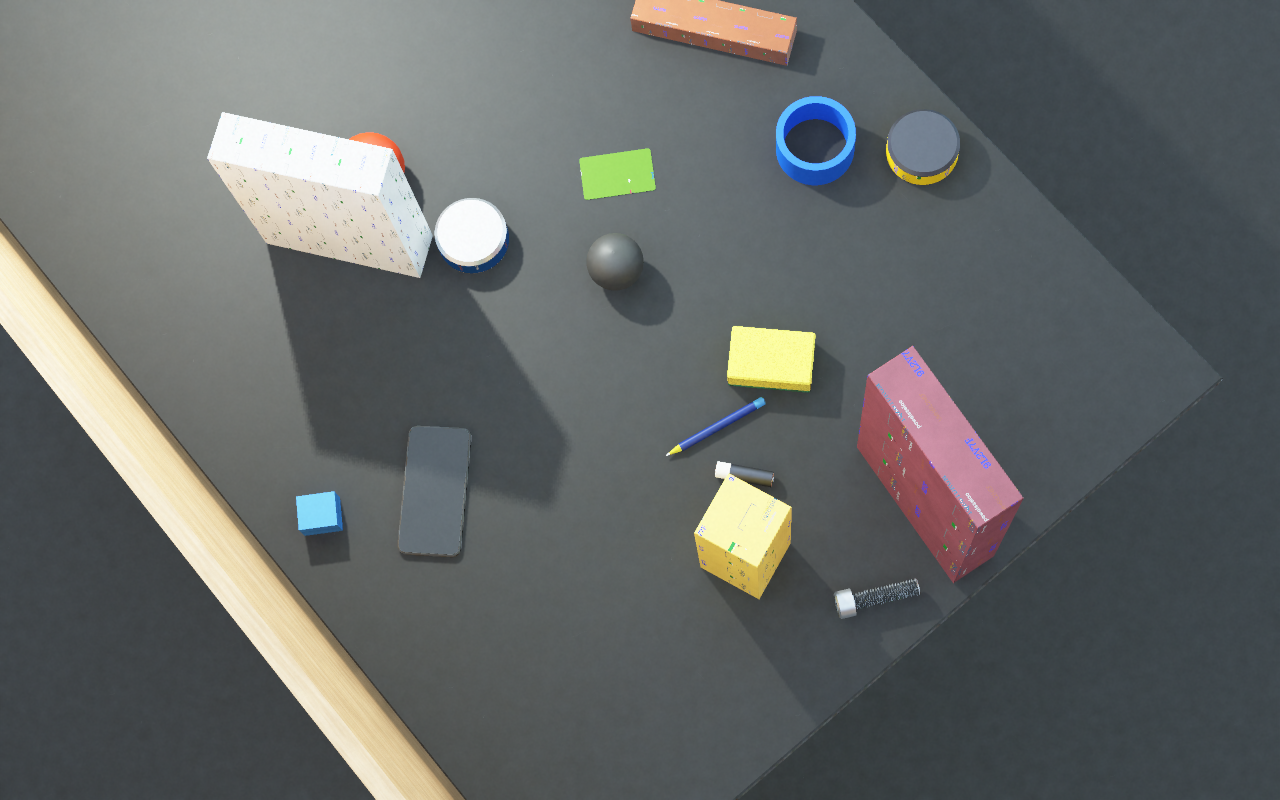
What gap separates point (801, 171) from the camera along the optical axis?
8.031 ft

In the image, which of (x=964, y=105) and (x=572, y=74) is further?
(x=964, y=105)

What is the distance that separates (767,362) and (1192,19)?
1.43m

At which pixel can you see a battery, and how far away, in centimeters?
(745, 474), 237.5 centimeters

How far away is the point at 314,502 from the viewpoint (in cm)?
238.4

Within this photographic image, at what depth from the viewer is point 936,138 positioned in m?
2.45

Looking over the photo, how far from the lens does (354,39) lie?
257.0 cm

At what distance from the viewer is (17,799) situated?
3229 mm

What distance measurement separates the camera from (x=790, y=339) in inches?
94.30

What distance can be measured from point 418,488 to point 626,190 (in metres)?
0.43

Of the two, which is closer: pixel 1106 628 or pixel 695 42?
pixel 695 42

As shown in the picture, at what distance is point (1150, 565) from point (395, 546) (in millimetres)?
1343

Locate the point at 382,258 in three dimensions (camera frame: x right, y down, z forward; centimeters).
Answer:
(-30.0, -16.5, 244.2)

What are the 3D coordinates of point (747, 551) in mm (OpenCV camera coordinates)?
(112, 157, 2176)

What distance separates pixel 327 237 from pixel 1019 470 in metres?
0.84

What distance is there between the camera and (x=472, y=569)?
238.5 cm

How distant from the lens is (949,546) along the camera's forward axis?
224.0 cm

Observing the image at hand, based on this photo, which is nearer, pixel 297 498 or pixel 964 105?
pixel 297 498
